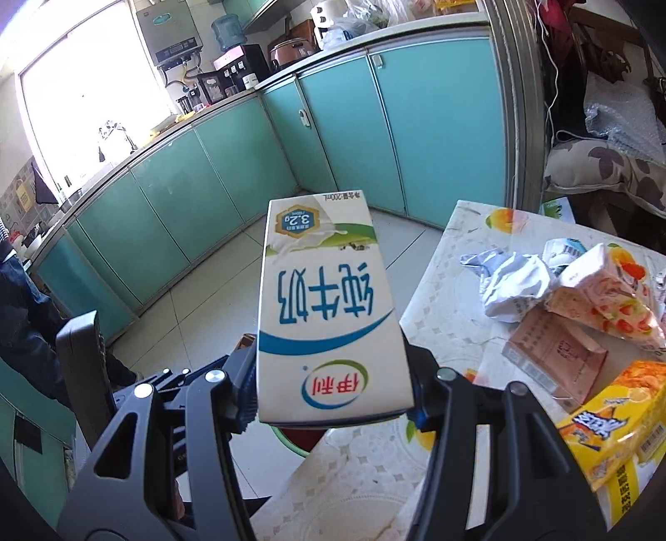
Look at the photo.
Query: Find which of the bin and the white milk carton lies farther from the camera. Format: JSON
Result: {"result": "bin"}
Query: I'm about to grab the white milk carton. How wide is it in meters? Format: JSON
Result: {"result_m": 0.05}
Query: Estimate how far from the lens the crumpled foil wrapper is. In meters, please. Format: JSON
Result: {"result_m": 0.15}
